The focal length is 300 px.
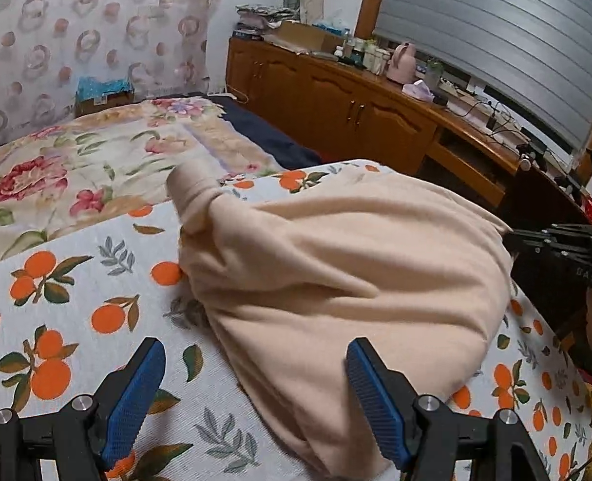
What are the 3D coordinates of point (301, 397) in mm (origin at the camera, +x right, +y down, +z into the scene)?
(4, 66, 117)

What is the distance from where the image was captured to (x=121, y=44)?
1223 mm

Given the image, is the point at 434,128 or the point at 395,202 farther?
the point at 434,128

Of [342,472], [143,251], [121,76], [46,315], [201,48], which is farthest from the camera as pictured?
[201,48]

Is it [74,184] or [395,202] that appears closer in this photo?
[395,202]

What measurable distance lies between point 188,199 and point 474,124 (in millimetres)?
1530

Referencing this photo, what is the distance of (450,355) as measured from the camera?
0.128 meters

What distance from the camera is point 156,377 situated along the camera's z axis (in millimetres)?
96

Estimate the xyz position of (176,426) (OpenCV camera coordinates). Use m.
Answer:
(-0.055, 0.089, 0.116)

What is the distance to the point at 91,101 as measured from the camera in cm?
118.6

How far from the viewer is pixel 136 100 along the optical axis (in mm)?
1507

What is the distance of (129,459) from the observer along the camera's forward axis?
9.5cm

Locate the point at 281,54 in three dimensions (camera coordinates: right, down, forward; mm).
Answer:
(-44, -1054, 1477)

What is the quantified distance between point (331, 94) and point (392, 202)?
4.532 feet

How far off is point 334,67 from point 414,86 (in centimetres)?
39.0

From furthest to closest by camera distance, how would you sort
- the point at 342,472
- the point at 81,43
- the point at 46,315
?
1. the point at 81,43
2. the point at 46,315
3. the point at 342,472

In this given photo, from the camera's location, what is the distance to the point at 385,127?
1.237 metres

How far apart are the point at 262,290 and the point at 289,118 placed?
164.4 centimetres

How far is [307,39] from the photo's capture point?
140.3 centimetres

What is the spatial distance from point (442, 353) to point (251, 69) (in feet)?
6.406

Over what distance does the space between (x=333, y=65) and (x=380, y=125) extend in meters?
0.401

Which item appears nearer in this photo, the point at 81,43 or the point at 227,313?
the point at 227,313

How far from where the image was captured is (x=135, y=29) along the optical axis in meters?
1.222
